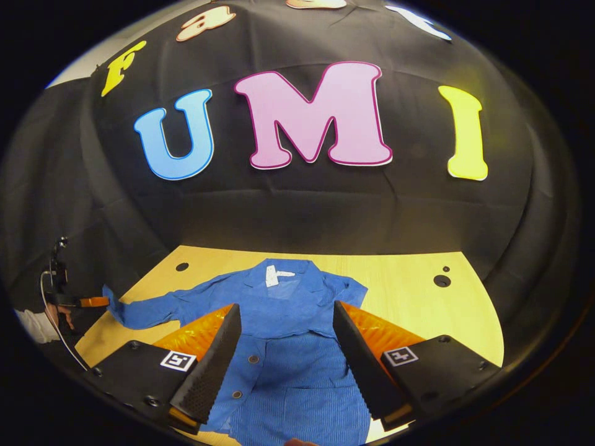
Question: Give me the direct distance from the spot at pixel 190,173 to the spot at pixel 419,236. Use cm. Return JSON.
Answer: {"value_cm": 78.0}

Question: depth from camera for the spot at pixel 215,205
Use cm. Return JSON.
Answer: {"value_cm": 63.5}

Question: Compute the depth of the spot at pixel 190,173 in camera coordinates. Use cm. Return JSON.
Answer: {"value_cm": 56.9}

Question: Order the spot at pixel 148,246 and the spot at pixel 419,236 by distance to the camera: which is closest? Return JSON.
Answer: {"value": "spot at pixel 419,236"}

